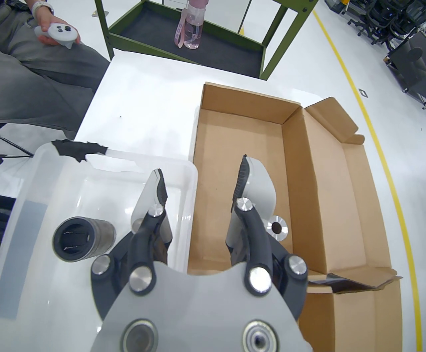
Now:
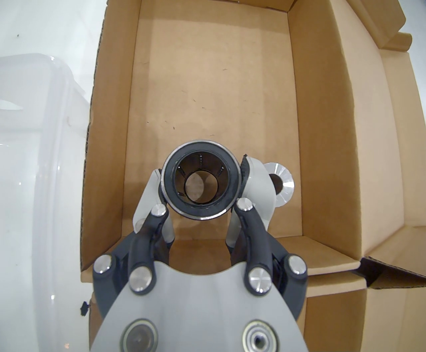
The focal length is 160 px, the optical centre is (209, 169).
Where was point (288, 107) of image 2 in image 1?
[281, 181]
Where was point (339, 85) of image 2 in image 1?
[309, 175]
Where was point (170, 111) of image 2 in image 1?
[215, 179]
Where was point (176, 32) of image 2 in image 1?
[219, 133]
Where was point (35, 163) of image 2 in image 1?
[127, 202]
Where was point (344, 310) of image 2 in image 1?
[323, 313]
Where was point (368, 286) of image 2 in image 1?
[334, 292]
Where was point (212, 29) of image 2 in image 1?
[239, 133]
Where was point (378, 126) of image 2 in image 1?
[335, 197]
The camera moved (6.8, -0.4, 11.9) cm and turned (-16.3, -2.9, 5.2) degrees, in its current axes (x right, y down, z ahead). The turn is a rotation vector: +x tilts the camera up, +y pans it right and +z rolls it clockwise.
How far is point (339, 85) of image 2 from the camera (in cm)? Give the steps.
In image 1: (309, 175)
Lens distortion: too large to triangulate
Depth ≈ 14.4 cm
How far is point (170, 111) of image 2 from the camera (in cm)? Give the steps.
In image 1: (215, 179)
Lens distortion: small
With the camera's turn undone = (215, 179) rotated by (16.3, 2.9, -5.2) degrees = (222, 132)
Parallax in x = 222 - 170 = 52 px
Pixels from centre = 222 - 209 = 13 px
Depth = (focal length · move right - pixels from centre · move ahead) / parallax = (160 · 6.8 - 13 · 11.9) / 52 = (1088 - 154.7) / 52 = 933.3 / 52 = 17.9 cm
